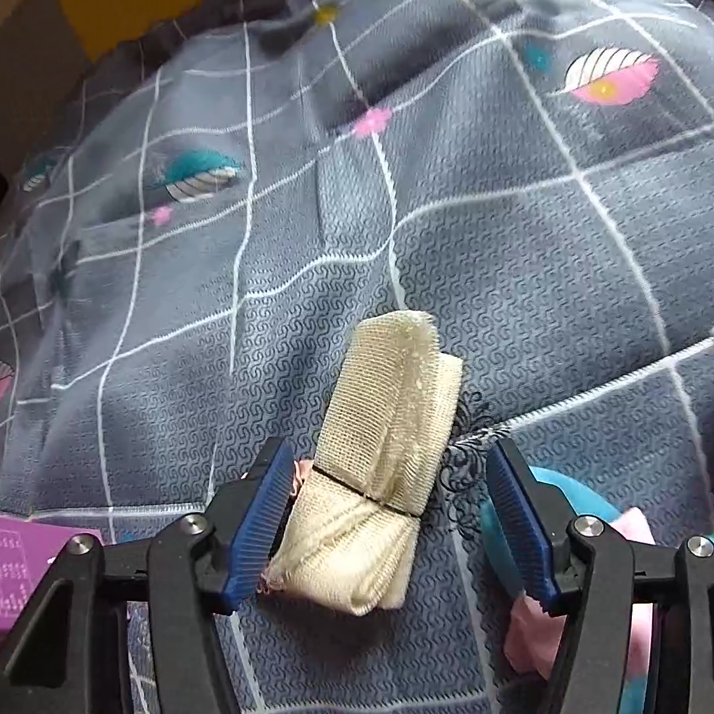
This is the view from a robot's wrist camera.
### If arms enter from the left and right edges of the photo and the nearer arm always does the grasp, should the right arm take the pink towel at (x=534, y=637)?
yes

### Between saying the pink towel at (x=534, y=637) is on the photo's right and saying it is on the photo's left, which is accurate, the second or the first?
the first

